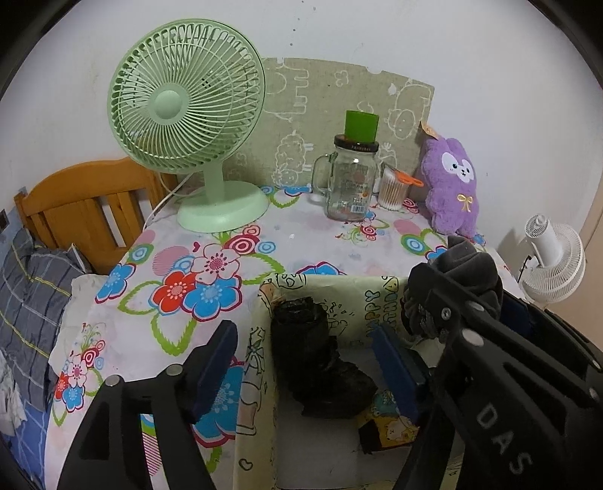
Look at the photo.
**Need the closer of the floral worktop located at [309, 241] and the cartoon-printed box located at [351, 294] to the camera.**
cartoon-printed box

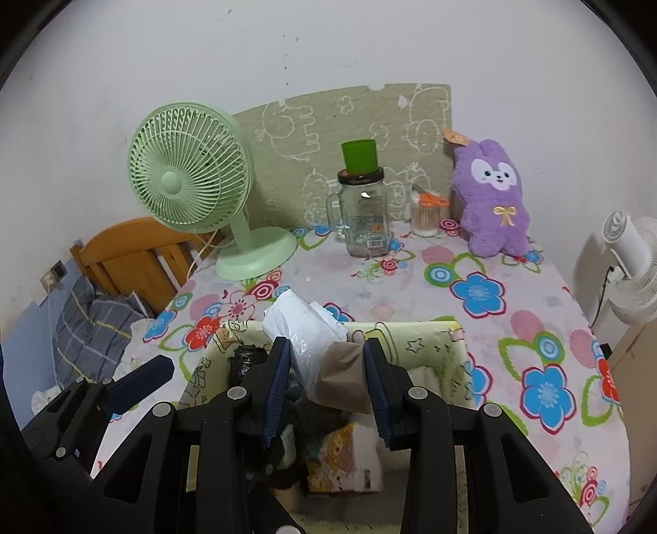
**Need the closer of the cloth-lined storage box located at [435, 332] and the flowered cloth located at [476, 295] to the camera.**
cloth-lined storage box

